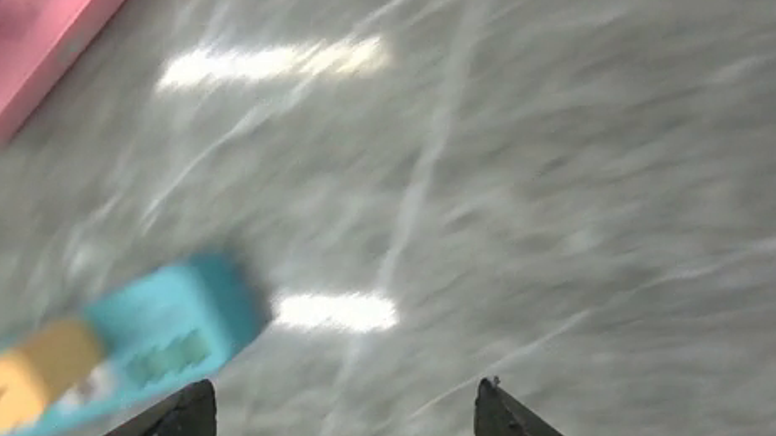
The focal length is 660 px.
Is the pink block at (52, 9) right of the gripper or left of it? Left.
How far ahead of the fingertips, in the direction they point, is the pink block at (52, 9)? About 16.8 centimeters.
